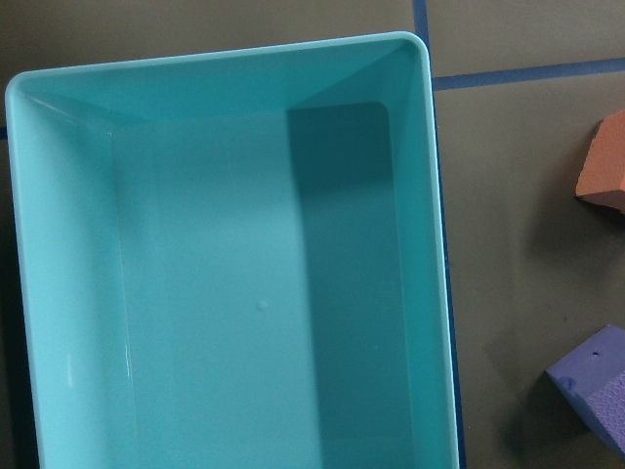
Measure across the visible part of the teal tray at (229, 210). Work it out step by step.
Real size ~ 24.7 cm
Edge pixels: (22, 283), (442, 248)
Apparent size = sqrt((442 - 22)**2 + (283 - 248)**2) = 421 px
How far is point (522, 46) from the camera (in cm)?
34.2
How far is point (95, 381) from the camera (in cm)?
33.0
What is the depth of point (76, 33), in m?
0.362
